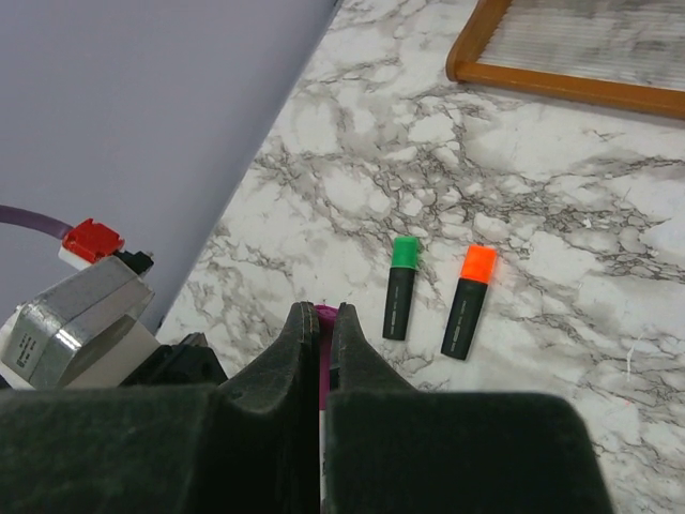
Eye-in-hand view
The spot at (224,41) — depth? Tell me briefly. Looking through the camera, the spot at (224,41) is about 0.598 m away.
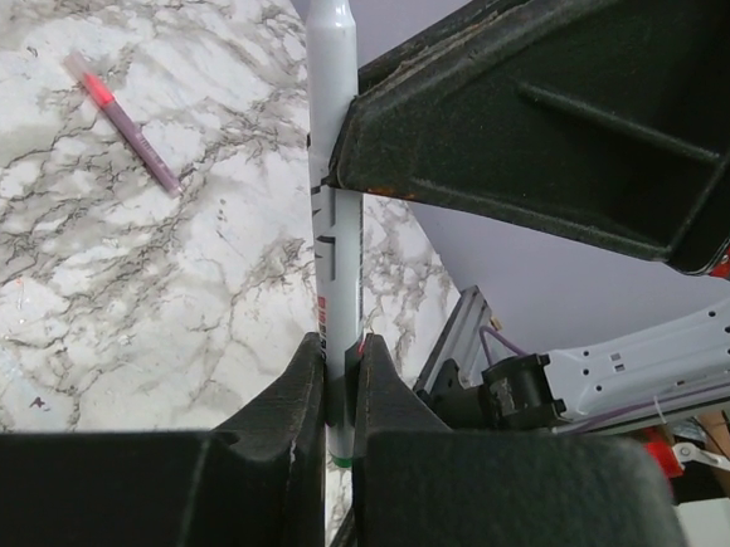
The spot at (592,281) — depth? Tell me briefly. Looking through the camera, the spot at (592,281) is about 0.766 m away.
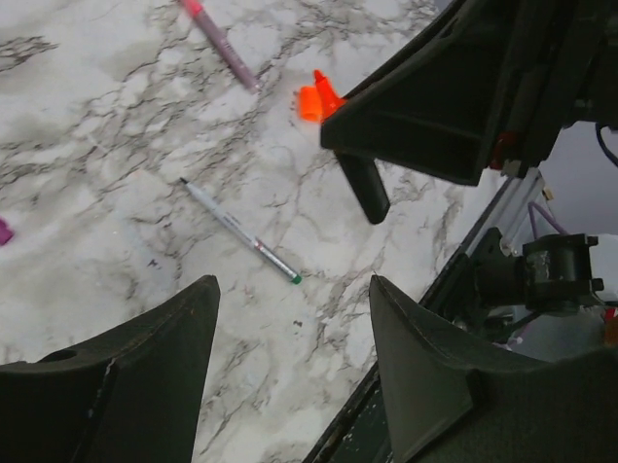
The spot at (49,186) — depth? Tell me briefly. Looking through the camera, the spot at (49,186) is about 0.253 m away.
